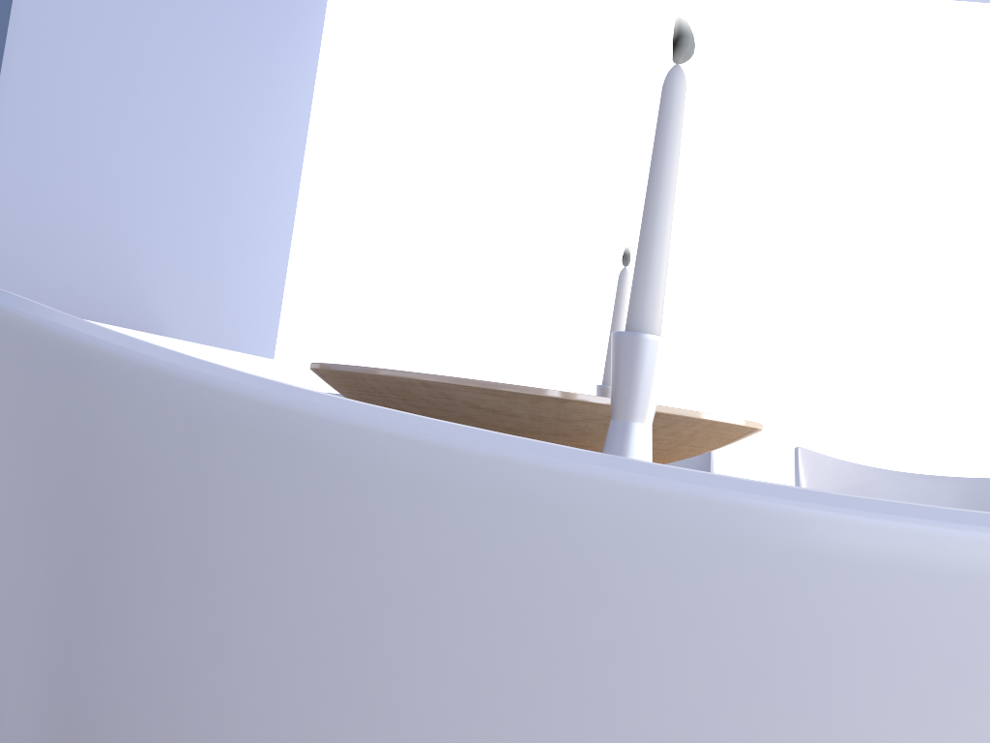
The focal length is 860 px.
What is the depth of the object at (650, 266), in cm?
58.0
